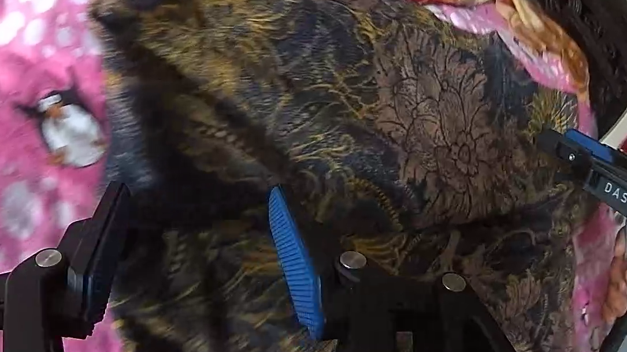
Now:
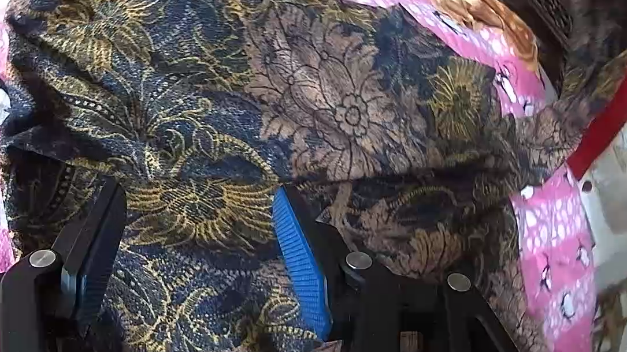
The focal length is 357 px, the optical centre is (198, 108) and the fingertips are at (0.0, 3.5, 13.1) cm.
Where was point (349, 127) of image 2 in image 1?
[463, 166]
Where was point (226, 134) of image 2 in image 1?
[364, 178]
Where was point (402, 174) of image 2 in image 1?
[503, 215]
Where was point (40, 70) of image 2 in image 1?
[146, 87]
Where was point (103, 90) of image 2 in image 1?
[226, 119]
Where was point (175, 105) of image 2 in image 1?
[312, 141]
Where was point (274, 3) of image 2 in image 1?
[402, 25]
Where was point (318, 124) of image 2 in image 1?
[440, 165]
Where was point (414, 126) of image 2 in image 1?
[514, 162]
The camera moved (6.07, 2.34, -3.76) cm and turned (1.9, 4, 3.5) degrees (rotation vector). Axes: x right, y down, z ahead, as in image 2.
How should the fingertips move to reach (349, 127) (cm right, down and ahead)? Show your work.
In image 1: (463, 166)
Lens distortion: too large to triangulate
Estimated depth ≈ 24.0 cm
Right of the camera ≈ 10.8 cm
Down from the camera ≈ 1.4 cm
Offset = (right, down, depth) − fingertips = (10.8, 1.4, 24.0) − (0.0, 3.5, 13.1) = (10.8, -2.1, 10.9) cm
Between the fingers? no
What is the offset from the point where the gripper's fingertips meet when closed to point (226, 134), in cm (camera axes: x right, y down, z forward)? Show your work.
In image 1: (364, 178)
Lens distortion: too large to triangulate
Estimated depth ≈ 22.0 cm
Right of the camera = (x − centre x) × depth ÷ focal length = (226 − 198) × 22.0 ÷ 357 = 1.7 cm
Down from the camera = (y − centre y) × depth ÷ focal length = (134 − 108) × 22.0 ÷ 357 = 1.6 cm
Offset = (right, down, depth) − fingertips = (1.7, 1.6, 22.0) − (0.0, 3.5, 13.1) = (1.7, -1.9, 8.9) cm
Between the fingers? no
